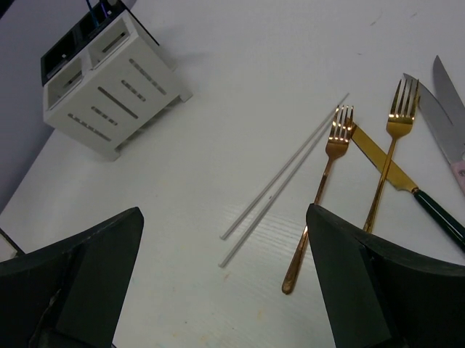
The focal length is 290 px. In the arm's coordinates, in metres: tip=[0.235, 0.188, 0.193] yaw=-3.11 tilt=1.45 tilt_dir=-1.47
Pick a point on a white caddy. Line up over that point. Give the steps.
White caddy: at (109, 87)
Spot straight below the gripper: (311, 277)
Error right in the picture ≈ -0.224 m
Error up in the picture ≈ 0.267 m
Picture right, in the arm's axes = (cos(yaw), sin(yaw)) = (cos(-3.11), sin(-3.11)) = (-1.000, -0.032)
Picture up, in the arm's axes = (-sin(yaw), cos(yaw)) = (0.032, -1.000)
Move = error right × picture right + error up × picture up = -0.224 × (-1.000, -0.032) + 0.267 × (0.032, -1.000) = (0.233, -0.260) m
Target = tip + move = (0.235, 0.188) + (0.233, -0.260) = (0.468, -0.072) m
Length of the move = √(0.233² + (-0.260)²) = 0.349 m
Lined up before the move (within 0.02 m)? 0.349 ≥ 0.02, so no
